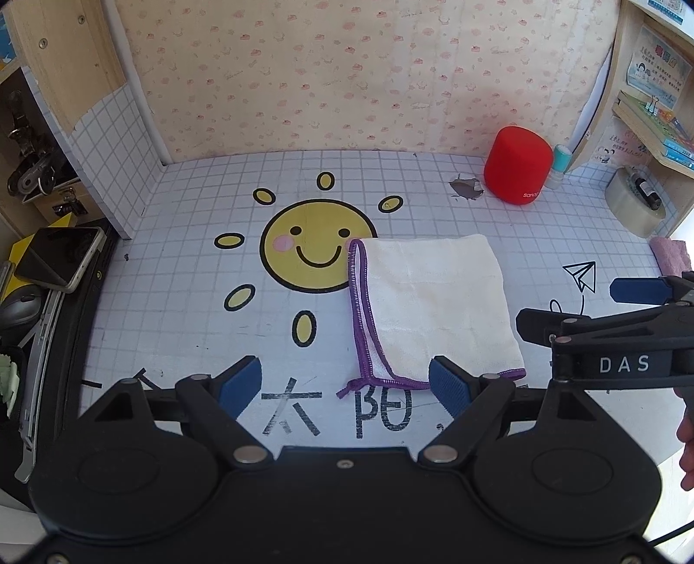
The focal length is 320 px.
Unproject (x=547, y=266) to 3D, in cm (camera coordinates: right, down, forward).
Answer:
(22.6, -2.0, 30.8)

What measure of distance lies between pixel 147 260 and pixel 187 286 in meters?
0.071

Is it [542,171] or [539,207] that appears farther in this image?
[539,207]

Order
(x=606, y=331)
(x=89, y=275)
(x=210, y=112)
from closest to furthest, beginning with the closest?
(x=606, y=331), (x=89, y=275), (x=210, y=112)

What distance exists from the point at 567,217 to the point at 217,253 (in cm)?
43.3

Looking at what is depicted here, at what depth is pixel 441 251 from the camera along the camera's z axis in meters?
0.291

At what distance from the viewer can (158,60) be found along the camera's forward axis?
0.252 m

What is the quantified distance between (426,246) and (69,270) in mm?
351

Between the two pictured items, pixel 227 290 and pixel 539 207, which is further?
pixel 539 207

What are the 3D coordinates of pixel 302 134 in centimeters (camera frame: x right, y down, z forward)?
(-5.3, -19.2, 37.9)

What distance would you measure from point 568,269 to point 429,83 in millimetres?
266

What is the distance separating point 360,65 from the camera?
0.293 m

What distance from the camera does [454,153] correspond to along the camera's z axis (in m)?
0.404

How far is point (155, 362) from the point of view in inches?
9.88

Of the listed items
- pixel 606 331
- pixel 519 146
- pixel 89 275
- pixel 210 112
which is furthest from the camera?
pixel 210 112

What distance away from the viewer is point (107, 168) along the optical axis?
26.4cm

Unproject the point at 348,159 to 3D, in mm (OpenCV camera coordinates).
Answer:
(5, -158, 388)

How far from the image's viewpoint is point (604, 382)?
8.4 centimetres

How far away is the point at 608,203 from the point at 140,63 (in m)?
0.667

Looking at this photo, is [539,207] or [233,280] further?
[539,207]

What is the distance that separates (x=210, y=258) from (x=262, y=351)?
0.383 feet

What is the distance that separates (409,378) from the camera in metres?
0.236

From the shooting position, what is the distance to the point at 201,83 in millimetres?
293
